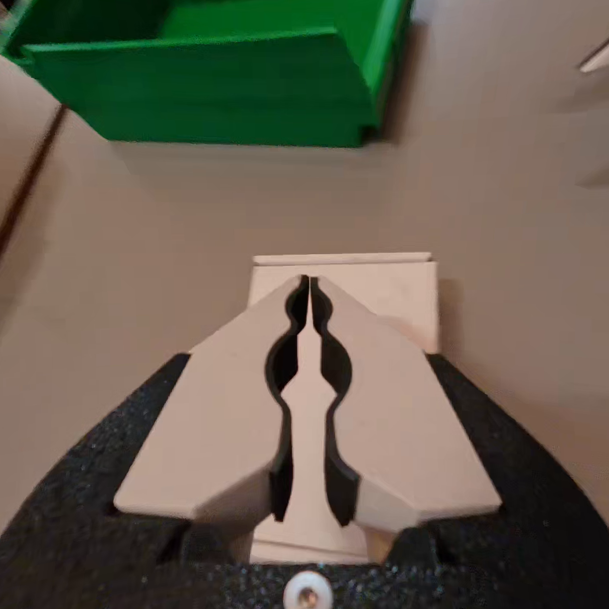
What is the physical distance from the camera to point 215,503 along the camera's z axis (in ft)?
0.209

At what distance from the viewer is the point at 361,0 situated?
39.3 cm

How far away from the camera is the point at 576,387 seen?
22.2 cm

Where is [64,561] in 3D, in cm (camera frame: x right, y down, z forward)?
(-3.4, 3.7, 5.6)

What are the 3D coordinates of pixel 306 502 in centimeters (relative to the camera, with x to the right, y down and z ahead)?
(0.1, 9.3, 18.5)

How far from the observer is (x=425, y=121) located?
32.2 centimetres

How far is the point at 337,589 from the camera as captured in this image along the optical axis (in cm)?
4.9

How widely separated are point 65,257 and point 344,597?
39.4cm

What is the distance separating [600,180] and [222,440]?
0.996 feet

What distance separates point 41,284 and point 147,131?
0.168 m

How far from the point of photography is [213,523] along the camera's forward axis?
0.063 metres

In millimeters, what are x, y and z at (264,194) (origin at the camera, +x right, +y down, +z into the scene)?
(-33, -89, 337)

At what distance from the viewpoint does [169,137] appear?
381mm

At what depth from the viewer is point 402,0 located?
30.8 centimetres

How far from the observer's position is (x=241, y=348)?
3.88 inches
